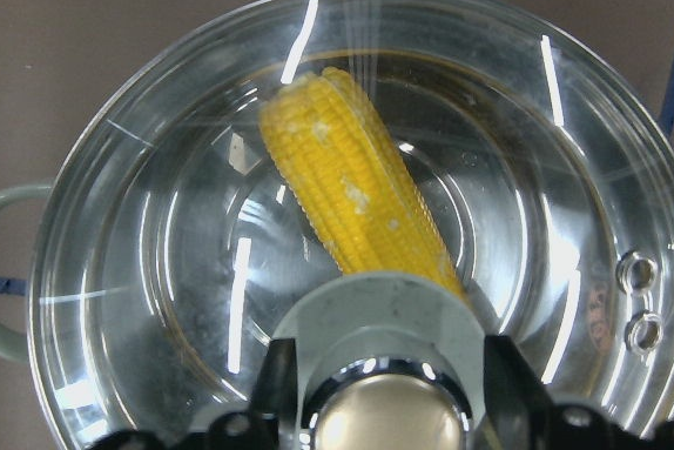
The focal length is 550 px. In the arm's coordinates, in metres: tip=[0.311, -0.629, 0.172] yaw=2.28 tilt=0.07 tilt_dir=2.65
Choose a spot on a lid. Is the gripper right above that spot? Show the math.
Lid: at (180, 249)
Going straight down, the gripper lands at: (388, 364)
Gap right in the picture ≈ -0.083 m
Gap up in the picture ≈ 0.013 m
Picture right, in the arm's axes = (cos(yaw), sin(yaw)) = (cos(2.28), sin(2.28)) = (-0.651, 0.759)
Picture up, in the arm's axes = (-sin(yaw), cos(yaw)) = (-0.759, -0.651)
Move = gap right · picture right + gap up · picture up = -0.083 · (-0.651, 0.759) + 0.013 · (-0.759, -0.651) = (0.044, -0.071) m
Goal = tip + move = (0.311, -0.629) + (0.044, -0.071) = (0.355, -0.700) m
Distance to move = √(0.044² + (-0.071)²) = 0.084 m
Lined up (within 0.02 m)? 0.084 ≥ 0.02, so no
